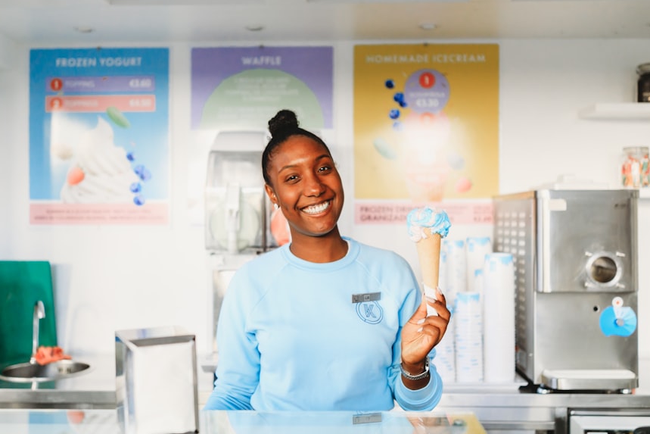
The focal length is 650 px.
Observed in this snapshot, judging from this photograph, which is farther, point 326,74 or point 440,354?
point 326,74

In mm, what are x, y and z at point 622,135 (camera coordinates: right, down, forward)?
(1407, -387, 3125)

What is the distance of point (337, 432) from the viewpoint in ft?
3.96

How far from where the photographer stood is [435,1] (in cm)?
257

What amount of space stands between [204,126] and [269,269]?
165cm

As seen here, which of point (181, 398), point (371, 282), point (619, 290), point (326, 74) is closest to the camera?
point (181, 398)

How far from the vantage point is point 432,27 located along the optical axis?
9.60ft

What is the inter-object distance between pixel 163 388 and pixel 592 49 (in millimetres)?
2791

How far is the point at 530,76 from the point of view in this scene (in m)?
3.14

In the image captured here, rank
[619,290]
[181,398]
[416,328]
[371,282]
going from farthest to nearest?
[619,290] → [371,282] → [416,328] → [181,398]

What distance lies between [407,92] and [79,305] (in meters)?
1.89

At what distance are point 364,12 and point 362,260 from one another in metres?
1.40

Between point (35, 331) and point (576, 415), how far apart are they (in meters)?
2.29

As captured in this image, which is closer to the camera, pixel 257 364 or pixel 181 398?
pixel 181 398

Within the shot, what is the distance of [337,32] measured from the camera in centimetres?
300

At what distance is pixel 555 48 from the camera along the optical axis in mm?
3140

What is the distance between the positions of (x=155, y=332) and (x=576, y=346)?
1900 millimetres

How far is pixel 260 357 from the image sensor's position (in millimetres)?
1644

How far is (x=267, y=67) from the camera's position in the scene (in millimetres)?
3132

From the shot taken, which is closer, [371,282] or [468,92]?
[371,282]

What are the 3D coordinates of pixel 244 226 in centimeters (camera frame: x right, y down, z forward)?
(-33, 4, 273)

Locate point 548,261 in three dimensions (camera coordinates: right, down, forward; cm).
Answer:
(84, 17, 247)

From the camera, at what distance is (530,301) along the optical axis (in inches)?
100
